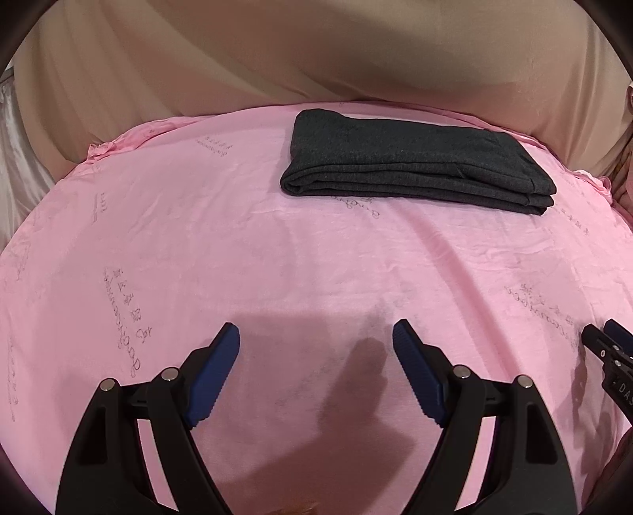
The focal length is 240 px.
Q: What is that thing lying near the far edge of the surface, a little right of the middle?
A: It is a folded piece of dark grey or black fabric.
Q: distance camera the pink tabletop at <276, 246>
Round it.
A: 17 cm
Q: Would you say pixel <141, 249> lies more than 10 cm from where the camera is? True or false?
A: true
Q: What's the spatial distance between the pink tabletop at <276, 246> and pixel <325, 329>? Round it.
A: 7 cm
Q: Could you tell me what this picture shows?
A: A folded dark cloth rests on a surface covered in pink fabric with faint writing on it, with beige fabric behind and black gripper jaws with blue pads in front.
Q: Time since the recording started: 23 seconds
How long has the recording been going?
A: 23 seconds
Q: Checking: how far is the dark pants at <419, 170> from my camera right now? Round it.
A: 19 cm
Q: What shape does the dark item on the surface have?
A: It is roughly rectangular, folded into flat layers.
